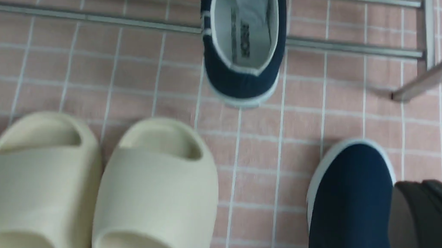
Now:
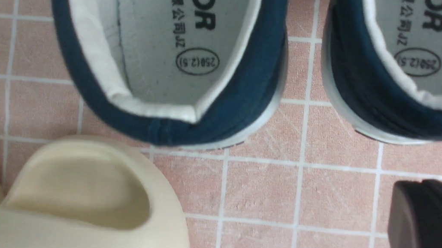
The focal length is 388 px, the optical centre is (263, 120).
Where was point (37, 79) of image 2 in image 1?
[128, 89]
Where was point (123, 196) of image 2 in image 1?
[181, 152]
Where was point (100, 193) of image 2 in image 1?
[167, 151]
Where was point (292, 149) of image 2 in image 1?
[275, 130]
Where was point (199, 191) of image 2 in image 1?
[222, 153]
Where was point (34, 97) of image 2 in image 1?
[125, 100]
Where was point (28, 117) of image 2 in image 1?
[121, 111]
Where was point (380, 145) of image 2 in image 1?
[322, 127]
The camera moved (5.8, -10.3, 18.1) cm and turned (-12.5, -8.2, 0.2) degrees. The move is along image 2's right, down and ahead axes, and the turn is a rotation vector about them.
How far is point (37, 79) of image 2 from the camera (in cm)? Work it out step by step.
Match in image 1: (128, 89)
Lens distortion: small
Corrected for the turn = (128, 89) rotated by (12.5, 8.2, -0.2) degrees = (183, 4)
Disparity in x = 183 − 37 = 146 px
Pixels from centre = 183 − 263 = -80 px
Depth = (focal length × move right − pixels from centre × move ahead) ÷ disparity = (388 × 5.8 − (-80) × 18.1) ÷ 146 = (2250.4 − (-1448)) ÷ 146 = 3698.4 ÷ 146 = 25.3 cm
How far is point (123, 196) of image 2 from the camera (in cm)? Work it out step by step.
Match in image 1: (181, 152)
Lens distortion: small
Corrected for the turn = (181, 152) rotated by (12.5, 8.2, -0.2) degrees = (238, 67)
Disparity in y = 67 − 196 = -129 px
Pixels from centre = 67 − 120 = -53 px
Depth = (focal length × move down − pixels from centre × move ahead) ÷ disparity = (388 × (-10.3) − (-53) × 18.1) ÷ (-129) = (-3996.4 − (-959.3)) ÷ (-129) = -3037.1 ÷ (-129) = 23.5 cm
